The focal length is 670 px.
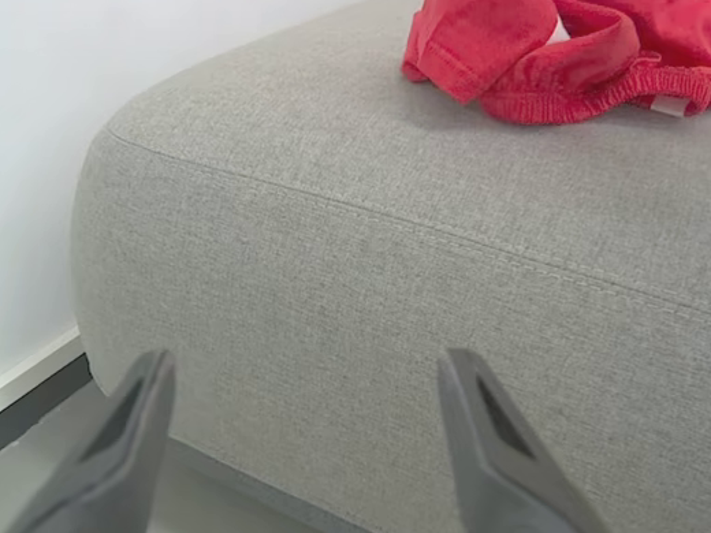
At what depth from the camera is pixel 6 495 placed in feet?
1.740

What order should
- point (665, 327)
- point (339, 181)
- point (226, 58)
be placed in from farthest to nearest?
point (226, 58), point (339, 181), point (665, 327)

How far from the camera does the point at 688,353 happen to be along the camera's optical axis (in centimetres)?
31.8

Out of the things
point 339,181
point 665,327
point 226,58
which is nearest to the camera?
point 665,327

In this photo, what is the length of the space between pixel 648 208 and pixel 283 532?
1.208 ft

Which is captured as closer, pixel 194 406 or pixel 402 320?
pixel 402 320

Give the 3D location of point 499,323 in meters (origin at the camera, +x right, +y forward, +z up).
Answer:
(0.073, 0.341, -0.029)

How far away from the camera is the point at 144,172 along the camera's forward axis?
0.412 m

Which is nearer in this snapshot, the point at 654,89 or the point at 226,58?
the point at 654,89

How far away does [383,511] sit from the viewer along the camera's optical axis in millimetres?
400

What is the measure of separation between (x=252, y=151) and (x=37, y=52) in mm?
253

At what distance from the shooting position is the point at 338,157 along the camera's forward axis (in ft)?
1.270

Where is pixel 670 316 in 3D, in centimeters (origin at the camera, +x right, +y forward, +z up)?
(14.8, 32.2, -2.4)

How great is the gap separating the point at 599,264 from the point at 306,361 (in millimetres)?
163

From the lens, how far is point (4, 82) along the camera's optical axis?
50.9 centimetres

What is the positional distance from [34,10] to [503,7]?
1.192ft

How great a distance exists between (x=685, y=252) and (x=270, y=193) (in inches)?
8.51

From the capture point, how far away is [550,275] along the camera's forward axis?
338 millimetres

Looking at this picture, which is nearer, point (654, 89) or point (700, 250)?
point (700, 250)

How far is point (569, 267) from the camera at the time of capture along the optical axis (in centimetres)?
33.7

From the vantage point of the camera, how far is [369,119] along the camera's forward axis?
409mm

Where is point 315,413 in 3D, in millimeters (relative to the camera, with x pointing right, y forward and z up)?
(-24, 392, -88)

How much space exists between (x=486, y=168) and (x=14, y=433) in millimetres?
488
